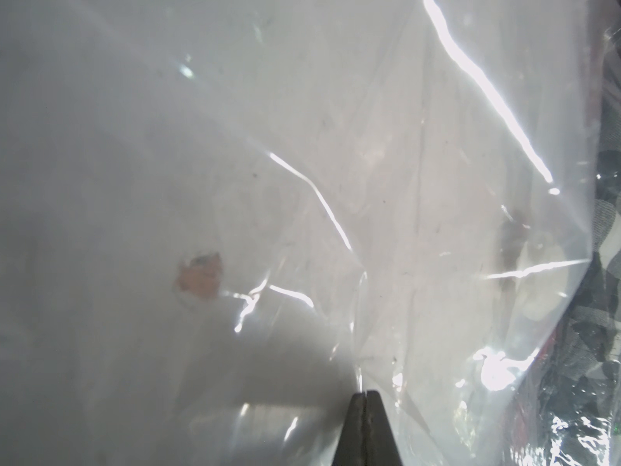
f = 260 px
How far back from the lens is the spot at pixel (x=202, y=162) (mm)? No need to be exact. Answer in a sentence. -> In camera coordinates, the spot at pixel (x=202, y=162) has a depth of 64 millimetres.
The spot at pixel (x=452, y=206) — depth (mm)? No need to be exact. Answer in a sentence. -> Looking through the camera, the spot at pixel (x=452, y=206) is about 102 millimetres away.
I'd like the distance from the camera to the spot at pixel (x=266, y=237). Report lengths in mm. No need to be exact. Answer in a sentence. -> The spot at pixel (x=266, y=237) lies at roughly 74 millimetres from the camera.
